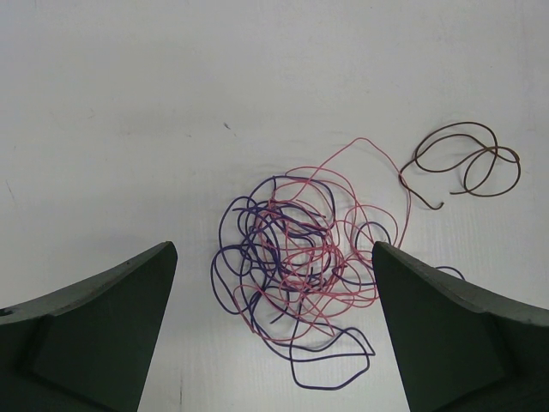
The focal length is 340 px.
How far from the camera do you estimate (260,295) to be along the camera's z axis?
0.292 meters

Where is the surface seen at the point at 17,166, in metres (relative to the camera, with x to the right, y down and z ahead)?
(-0.204, -0.045, 0.286)

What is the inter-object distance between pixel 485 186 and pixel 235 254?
24.7 cm

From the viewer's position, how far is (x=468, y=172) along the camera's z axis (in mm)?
314

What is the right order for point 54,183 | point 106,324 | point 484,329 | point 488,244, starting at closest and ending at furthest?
point 484,329 < point 106,324 < point 54,183 < point 488,244

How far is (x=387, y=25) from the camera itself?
1.041 feet

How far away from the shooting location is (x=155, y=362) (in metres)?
0.284

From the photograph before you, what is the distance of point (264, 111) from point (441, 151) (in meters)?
0.173

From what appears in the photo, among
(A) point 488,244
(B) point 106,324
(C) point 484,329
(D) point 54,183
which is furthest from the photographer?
(A) point 488,244

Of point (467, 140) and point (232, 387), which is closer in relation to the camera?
point (232, 387)

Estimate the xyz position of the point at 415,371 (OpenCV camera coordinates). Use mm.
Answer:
(48, 48, 104)

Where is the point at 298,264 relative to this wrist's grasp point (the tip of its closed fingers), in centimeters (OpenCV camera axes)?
(3.3, 2.4, 14.7)

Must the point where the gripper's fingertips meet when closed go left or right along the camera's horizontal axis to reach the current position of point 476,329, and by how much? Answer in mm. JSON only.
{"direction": "right", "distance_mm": 48}

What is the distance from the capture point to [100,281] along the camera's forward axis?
0.101 metres

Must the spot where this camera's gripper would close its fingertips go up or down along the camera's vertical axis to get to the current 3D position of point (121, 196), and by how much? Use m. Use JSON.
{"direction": "up", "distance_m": 0.036}

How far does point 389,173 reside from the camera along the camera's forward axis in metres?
0.309

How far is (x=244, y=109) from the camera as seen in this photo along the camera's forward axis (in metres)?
0.303

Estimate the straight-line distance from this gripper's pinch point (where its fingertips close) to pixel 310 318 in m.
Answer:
0.168

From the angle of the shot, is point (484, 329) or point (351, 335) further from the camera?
point (351, 335)

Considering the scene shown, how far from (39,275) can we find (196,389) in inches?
6.30

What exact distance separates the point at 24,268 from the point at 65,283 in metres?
0.035

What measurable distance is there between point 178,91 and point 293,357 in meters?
0.255

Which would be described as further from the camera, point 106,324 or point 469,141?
point 469,141

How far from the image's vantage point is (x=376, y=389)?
296 millimetres

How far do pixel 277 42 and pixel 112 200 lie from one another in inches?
8.09

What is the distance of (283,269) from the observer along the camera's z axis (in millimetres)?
292

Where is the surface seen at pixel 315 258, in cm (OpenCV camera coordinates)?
(4.7, 3.6, 29.7)
